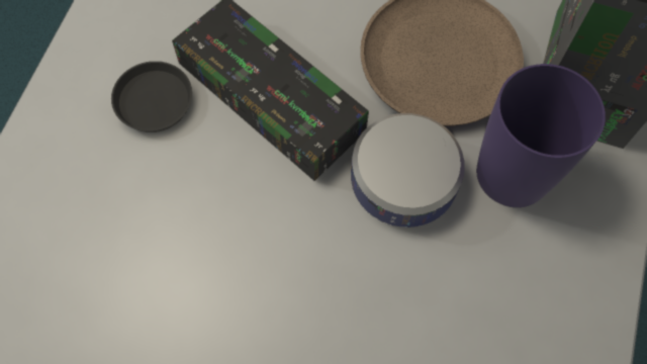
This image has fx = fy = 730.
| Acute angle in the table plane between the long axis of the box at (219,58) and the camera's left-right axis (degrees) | 43 degrees |
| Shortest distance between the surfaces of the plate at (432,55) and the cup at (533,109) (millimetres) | 18 mm |
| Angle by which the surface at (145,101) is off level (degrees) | 0 degrees |
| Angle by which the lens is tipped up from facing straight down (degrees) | 24 degrees |
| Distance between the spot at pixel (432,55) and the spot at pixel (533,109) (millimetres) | 112 mm |
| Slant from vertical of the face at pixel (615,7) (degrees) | 0 degrees |
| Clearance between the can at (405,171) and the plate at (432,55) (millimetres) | 4 mm |
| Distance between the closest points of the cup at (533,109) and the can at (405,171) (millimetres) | 13 mm |
